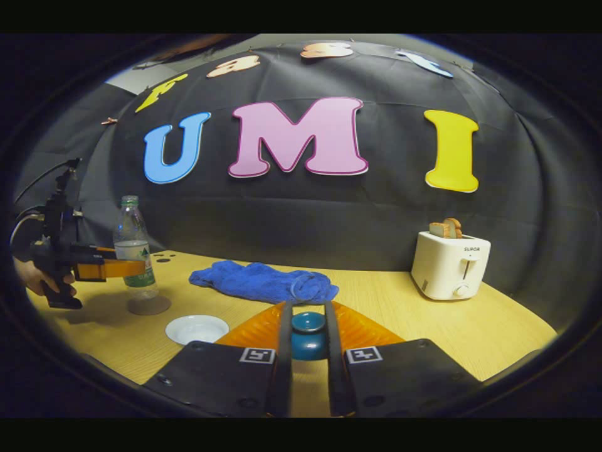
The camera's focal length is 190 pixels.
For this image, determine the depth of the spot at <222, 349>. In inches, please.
Estimated at 2.3 inches.
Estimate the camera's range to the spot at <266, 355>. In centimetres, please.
Depth: 5.9 centimetres.
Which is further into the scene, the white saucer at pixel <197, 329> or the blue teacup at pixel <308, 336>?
I'd go with the white saucer.
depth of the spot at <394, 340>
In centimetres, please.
Approximately 7.0 centimetres.
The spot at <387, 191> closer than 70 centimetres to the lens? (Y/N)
Y
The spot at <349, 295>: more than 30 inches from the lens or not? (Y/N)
N
